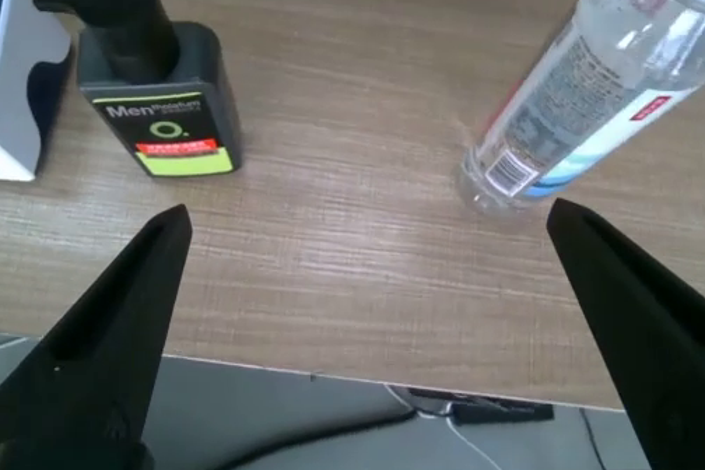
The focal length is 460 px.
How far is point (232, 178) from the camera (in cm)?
29.9
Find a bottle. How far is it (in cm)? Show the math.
Location: (154, 86)
Endpoints: (91, 103), (215, 38)
Span in pixels = √((215 - 91)² + (103 - 38)²) = 140 px
True span ≈ 6.5 cm
Depth = focal length · true span / span in pixels = 460 · 6.5 / 140 = 21.4 cm
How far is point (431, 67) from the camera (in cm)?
33.0
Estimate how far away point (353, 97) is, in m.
0.32
